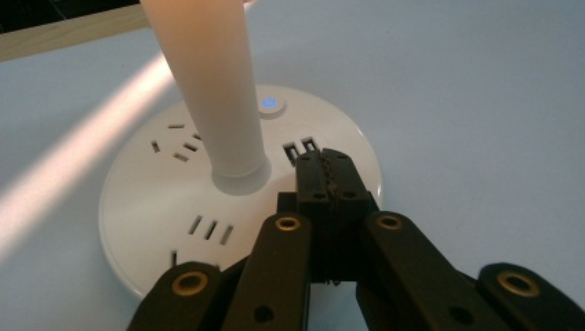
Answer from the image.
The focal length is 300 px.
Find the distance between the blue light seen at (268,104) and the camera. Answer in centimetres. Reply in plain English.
Along the camera's viewing axis, the blue light seen at (268,104) is 14.3 centimetres out.

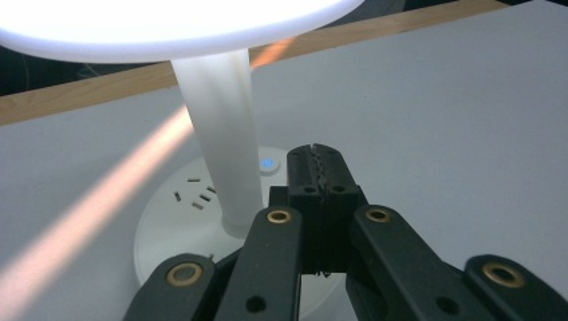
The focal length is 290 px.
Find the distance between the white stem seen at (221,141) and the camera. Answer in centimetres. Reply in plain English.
Along the camera's viewing axis, the white stem seen at (221,141) is 10.4 centimetres out.

